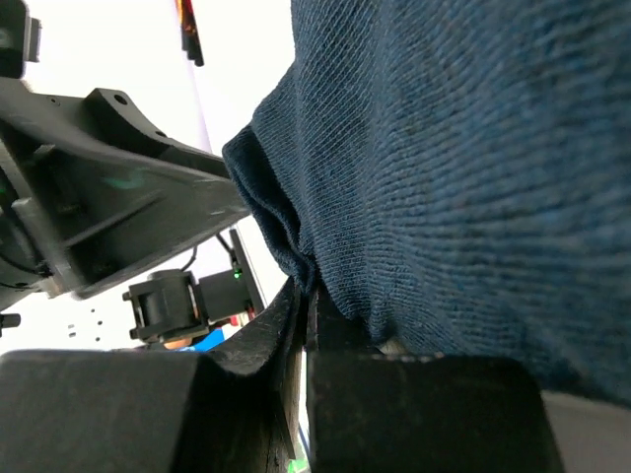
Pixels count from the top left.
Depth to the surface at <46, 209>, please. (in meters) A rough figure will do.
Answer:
roughly 0.16 meters
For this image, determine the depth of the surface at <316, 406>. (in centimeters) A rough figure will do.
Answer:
roughly 3 centimeters
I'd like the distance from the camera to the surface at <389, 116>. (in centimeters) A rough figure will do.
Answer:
roughly 6 centimeters
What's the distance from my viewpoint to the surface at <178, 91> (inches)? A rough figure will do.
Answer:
roughly 25 inches
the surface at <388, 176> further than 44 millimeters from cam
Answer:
yes
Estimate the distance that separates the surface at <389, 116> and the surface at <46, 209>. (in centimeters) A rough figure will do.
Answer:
roughly 17 centimeters
